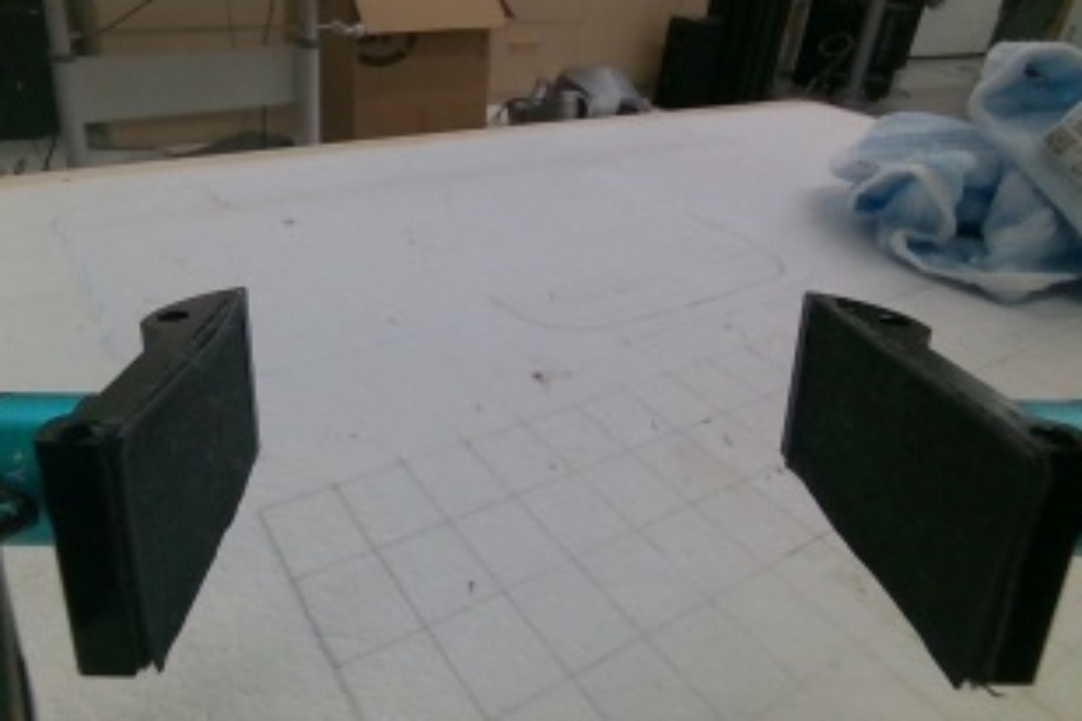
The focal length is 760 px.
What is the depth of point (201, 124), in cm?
238.0
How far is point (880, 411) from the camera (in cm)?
8.2
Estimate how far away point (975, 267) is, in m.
0.326
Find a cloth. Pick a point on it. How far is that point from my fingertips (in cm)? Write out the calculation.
Where the fingertips would meet: pixel (513, 351), depth ≈ 11.4 cm
Cloth: pixel (1006, 225), depth ≈ 32.6 cm
Forward = object depth - fingertip depth = 32.6 - 11.4 = 21.2 cm
Right of the fingertips ≈ 23.2 cm
Down from the fingertips ≈ -4.0 cm
Straight-line distance = √(forward² + right² + down²) = √(21.2² + 23.2² + (-4.0)²) = 31.7 cm
